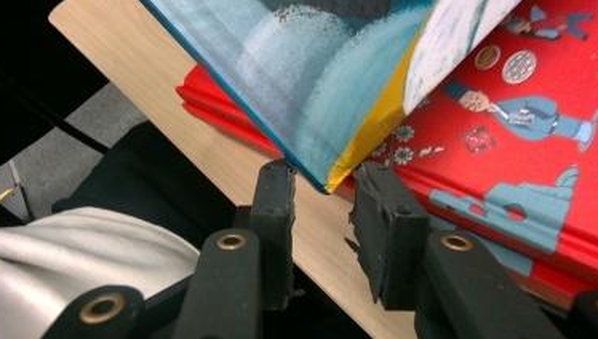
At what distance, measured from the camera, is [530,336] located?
4.8cm

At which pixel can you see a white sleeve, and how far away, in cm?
(56, 251), 19.7 cm

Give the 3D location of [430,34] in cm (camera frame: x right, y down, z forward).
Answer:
(4.5, -4.6, 11.9)

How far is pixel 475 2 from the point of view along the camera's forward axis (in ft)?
0.393

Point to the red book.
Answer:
(531, 115)

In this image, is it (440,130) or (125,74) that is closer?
(440,130)

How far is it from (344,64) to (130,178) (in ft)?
0.819

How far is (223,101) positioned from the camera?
180 millimetres

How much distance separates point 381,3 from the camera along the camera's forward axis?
0.097m

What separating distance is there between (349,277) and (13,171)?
1.694 meters

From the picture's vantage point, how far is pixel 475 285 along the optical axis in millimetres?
58

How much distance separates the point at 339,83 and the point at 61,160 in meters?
1.526

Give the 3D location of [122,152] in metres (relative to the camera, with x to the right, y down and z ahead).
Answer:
(-0.166, -0.016, 0.321)

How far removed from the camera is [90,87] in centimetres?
115.7

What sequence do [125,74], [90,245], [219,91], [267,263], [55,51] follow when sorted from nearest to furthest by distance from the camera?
1. [267,263]
2. [219,91]
3. [90,245]
4. [125,74]
5. [55,51]

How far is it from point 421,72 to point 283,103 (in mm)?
47

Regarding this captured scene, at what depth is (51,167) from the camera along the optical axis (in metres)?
1.308

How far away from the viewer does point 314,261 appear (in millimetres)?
155

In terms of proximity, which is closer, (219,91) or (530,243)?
(530,243)
